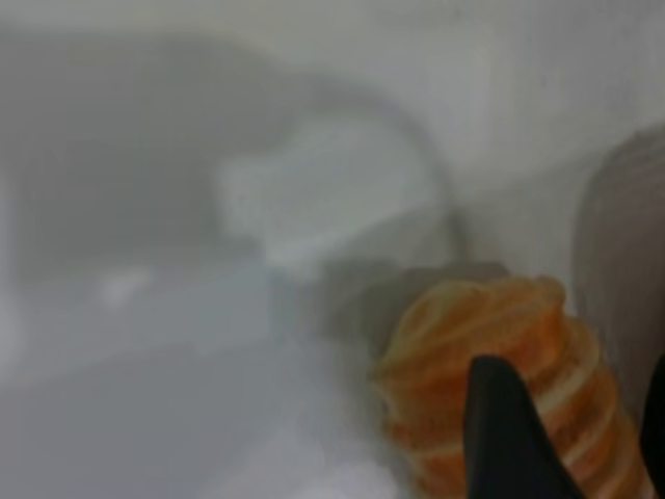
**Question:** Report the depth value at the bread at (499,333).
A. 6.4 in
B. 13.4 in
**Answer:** A

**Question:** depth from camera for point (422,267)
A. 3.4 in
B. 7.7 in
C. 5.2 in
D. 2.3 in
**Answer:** B

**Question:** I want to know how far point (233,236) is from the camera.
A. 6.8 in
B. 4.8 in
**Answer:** A

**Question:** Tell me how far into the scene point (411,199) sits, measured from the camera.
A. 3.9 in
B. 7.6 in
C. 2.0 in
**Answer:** B

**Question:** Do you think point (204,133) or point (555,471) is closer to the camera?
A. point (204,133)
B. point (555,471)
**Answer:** B

